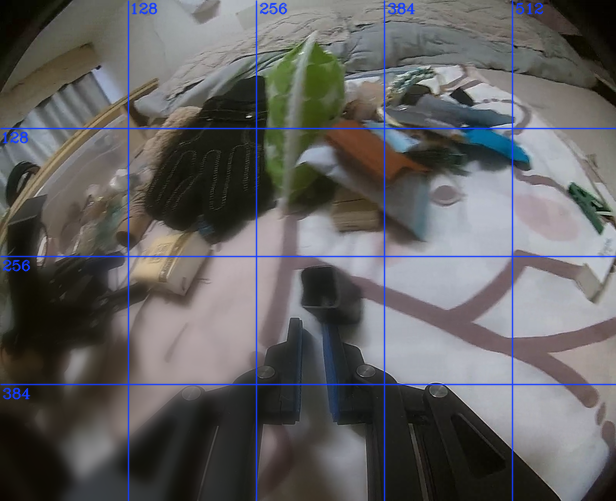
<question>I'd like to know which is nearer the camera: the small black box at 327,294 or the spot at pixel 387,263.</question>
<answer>The small black box at 327,294</answer>
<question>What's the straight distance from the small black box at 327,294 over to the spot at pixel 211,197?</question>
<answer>5.7in</answer>
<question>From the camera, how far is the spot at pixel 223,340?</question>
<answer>5.6in</answer>
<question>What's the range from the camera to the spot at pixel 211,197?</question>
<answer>7.6in</answer>
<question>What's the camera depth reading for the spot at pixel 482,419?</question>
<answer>2.7in</answer>
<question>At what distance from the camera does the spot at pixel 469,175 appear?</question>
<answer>6.1in</answer>
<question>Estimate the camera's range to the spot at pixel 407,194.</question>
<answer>5.7in</answer>
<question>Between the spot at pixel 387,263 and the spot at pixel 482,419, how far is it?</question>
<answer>4.1in</answer>
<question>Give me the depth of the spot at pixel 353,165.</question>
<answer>5.3in</answer>
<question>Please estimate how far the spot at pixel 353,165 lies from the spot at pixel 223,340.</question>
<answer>5.4in</answer>
